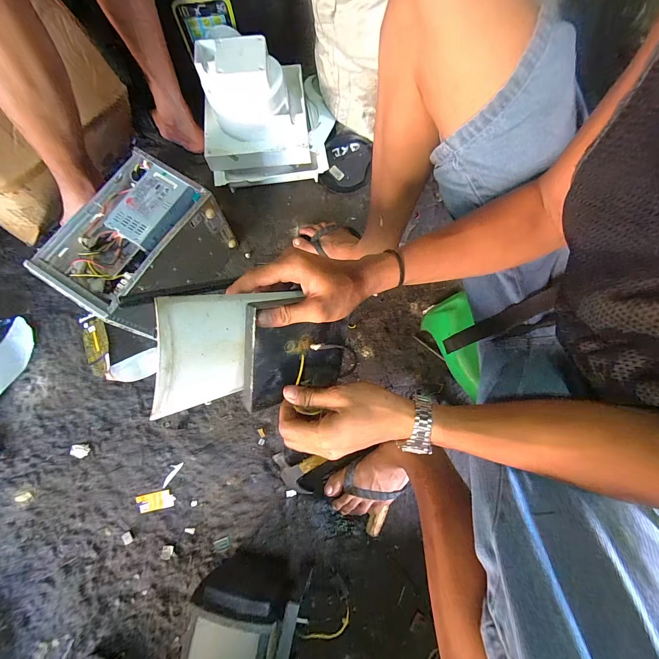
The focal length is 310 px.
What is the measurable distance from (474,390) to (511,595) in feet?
1.15

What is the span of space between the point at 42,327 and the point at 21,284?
119 millimetres

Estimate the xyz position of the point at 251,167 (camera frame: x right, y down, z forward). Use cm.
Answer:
(-18.5, -38.5, 73.1)

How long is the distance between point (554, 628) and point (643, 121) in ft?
1.15

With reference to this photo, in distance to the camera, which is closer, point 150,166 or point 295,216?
point 150,166

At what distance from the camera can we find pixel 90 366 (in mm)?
671

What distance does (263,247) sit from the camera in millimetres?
740

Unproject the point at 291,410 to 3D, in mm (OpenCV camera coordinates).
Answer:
(-40, 86, 329)

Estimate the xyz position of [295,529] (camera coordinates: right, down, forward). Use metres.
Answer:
(-0.067, 0.393, 0.603)

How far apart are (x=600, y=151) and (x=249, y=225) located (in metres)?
0.67

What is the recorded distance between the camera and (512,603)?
21.8cm

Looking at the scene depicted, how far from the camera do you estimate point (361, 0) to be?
1.659 feet

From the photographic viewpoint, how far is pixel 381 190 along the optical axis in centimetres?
50.4

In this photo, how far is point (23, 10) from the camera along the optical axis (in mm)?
389

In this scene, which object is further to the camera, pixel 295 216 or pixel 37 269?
pixel 295 216

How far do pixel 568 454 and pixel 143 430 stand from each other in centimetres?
71.5

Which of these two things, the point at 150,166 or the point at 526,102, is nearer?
the point at 526,102

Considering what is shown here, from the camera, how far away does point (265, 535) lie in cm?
59.7

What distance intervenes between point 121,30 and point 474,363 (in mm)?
865

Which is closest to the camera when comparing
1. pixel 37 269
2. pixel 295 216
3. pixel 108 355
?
pixel 37 269

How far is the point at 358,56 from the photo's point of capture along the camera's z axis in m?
0.57

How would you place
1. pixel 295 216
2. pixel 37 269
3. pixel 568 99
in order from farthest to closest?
pixel 295 216 > pixel 37 269 > pixel 568 99

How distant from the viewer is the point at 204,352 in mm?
279
